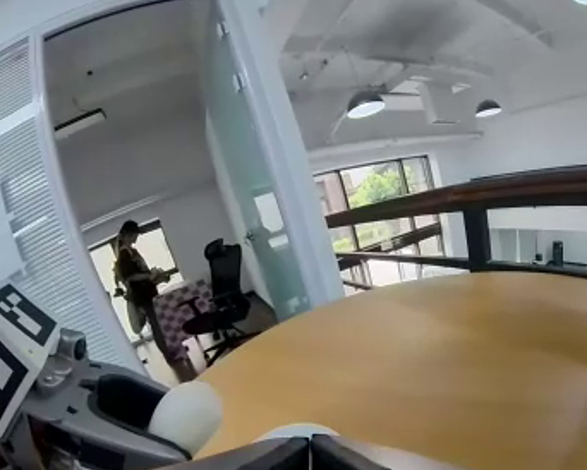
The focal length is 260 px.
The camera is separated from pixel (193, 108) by 3.92 m.
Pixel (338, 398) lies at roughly 0.31 m from the camera.
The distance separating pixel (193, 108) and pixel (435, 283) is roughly 4.35 m.
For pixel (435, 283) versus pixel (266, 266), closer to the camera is pixel (435, 283).
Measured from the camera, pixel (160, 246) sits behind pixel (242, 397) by 3.55 m.
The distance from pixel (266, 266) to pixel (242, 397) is 1.45 m.
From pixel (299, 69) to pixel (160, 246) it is 3.39 m.
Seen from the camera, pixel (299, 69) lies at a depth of 3.81 m.
